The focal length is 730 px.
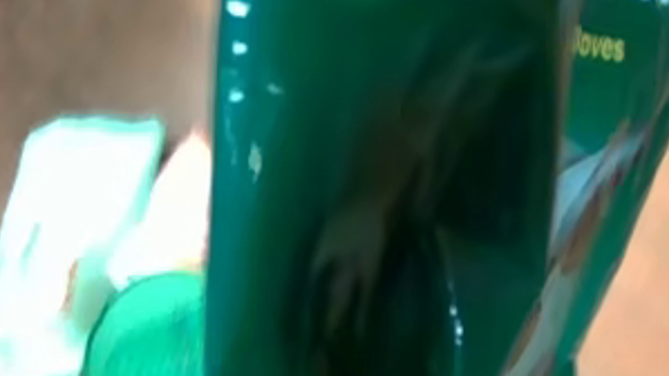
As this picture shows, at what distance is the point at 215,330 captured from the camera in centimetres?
6.4

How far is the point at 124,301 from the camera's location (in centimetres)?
25.3

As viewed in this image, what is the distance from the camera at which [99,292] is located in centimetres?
33.3

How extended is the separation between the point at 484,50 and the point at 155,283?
202 millimetres

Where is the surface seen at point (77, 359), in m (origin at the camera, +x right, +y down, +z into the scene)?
(-0.109, 0.073, 0.324)

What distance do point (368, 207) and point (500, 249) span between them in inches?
0.60

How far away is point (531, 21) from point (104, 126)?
326 millimetres

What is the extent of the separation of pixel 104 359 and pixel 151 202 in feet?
0.339

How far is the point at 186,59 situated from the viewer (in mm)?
378

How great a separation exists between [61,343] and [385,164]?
0.958ft

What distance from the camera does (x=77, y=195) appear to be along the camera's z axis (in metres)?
0.342

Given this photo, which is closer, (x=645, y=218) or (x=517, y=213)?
(x=517, y=213)

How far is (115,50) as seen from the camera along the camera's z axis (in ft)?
1.309

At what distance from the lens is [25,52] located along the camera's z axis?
0.427 meters

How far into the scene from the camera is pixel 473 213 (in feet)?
0.230

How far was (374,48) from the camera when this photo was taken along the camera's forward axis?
60 mm

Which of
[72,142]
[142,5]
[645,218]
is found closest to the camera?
[645,218]

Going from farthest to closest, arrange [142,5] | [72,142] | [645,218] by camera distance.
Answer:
1. [142,5]
2. [72,142]
3. [645,218]

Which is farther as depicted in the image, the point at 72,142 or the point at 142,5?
the point at 142,5

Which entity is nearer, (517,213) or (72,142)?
(517,213)

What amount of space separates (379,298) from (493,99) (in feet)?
0.071

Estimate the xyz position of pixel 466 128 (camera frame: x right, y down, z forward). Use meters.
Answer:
(0.013, -0.006, 0.067)

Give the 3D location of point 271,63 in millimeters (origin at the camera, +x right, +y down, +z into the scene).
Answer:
(-5, -10, 58)
